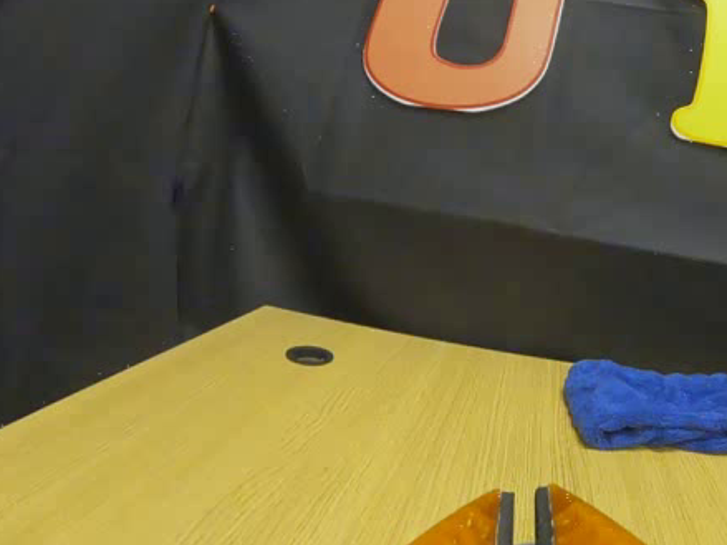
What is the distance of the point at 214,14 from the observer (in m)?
0.758

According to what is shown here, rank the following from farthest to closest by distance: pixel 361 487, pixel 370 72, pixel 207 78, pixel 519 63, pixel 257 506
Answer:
pixel 207 78 > pixel 370 72 > pixel 519 63 > pixel 361 487 > pixel 257 506

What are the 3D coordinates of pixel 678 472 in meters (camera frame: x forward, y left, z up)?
(0.353, -0.251, -0.194)

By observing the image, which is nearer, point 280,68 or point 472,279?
point 472,279

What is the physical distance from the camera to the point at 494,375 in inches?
22.81

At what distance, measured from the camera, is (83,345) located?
0.730m

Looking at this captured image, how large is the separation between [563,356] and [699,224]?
10.26 inches

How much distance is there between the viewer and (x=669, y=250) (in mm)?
559

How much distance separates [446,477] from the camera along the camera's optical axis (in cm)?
36.6

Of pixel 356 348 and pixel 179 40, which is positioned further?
pixel 179 40

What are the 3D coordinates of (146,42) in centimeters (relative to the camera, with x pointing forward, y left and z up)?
(69.4, 35.9, 38.4)

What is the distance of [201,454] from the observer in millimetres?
374

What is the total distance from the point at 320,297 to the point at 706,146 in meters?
0.576

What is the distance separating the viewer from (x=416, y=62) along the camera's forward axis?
2.234 feet

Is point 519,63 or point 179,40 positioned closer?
point 519,63

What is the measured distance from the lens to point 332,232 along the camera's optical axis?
0.736 meters

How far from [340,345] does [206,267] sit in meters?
0.311

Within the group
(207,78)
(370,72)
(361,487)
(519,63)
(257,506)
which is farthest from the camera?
(207,78)

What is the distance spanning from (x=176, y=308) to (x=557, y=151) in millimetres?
650

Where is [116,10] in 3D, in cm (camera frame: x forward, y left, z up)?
(63.7, 40.1, 42.2)

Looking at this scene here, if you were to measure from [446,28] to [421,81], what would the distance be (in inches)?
3.89

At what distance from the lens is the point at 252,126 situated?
769mm

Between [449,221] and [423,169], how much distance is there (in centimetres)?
8.6
